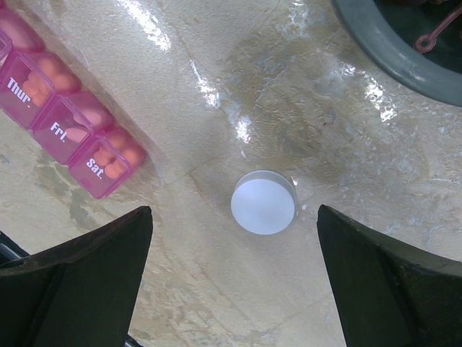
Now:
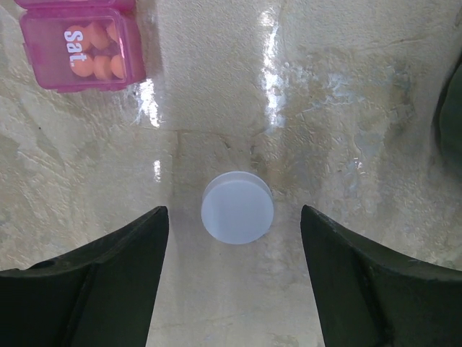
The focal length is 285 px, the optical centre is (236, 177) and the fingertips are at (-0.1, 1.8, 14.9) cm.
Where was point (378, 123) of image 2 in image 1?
[324, 63]
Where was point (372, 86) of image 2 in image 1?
[293, 42]
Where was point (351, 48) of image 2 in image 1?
[252, 30]
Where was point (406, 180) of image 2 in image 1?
[398, 88]
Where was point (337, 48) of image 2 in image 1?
[242, 40]
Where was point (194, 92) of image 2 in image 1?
[179, 142]
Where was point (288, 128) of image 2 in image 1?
[255, 121]
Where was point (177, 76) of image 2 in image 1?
[162, 140]
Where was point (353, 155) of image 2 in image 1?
[325, 104]
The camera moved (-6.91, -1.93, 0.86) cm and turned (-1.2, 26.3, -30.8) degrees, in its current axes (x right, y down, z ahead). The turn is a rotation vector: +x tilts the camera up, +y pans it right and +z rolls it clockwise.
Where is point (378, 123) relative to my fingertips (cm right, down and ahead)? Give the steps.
In image 1: (324, 63)
Lens distortion: small
Without the rotation = (324, 63) rotated by (1.2, -26.3, 30.8) degrees = (241, 89)
Parallax in x = 241 - 378 = -137 px
Pixels from centre = 241 - 236 = 5 px
Depth = (focal length * move right - pixels from centre * move ahead) / parallax = (285 * (-6.91) - 5 * 0.86) / (-137) = (-1969.35 - 4.3) / (-137) = -1973.65 / (-137) = 14.4 cm
Right of the camera = (x - centre x) * depth / focal length = (378 - 236) * 14.4 / 285 = 7.2 cm
Down from the camera = (y - centre y) * depth / focal length = (123 - 177) * 14.4 / 285 = -2.7 cm
From the fingertips = (right, down, depth) - fingertips = (7.2, -2.7, 14.4) - (-0.1, 1.8, 14.9) = (7.3, -4.5, -0.5) cm
Between the fingers? no
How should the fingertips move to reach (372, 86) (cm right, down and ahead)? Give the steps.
In image 1: (293, 42)
Lens distortion: small
Without the rotation = (293, 42) rotated by (1.2, -26.3, 30.8) degrees = (228, 53)
Parallax in x = 228 - 372 = -144 px
Pixels from centre = 228 - 236 = -8 px
Depth = (focal length * move right - pixels from centre * move ahead) / parallax = (285 * (-6.91) - (-8) * 0.86) / (-144) = (-1969.35 - (-6.88)) / (-144) = -1962.47 / (-144) = 13.6 cm
Right of the camera = (x - centre x) * depth / focal length = (372 - 236) * 13.6 / 285 = 6.5 cm
Down from the camera = (y - centre y) * depth / focal length = (86 - 177) * 13.6 / 285 = -4.3 cm
From the fingertips = (right, down, depth) - fingertips = (6.5, -4.3, 13.6) - (-0.1, 1.8, 14.9) = (6.6, -6.1, -1.3) cm
Between the fingers? no
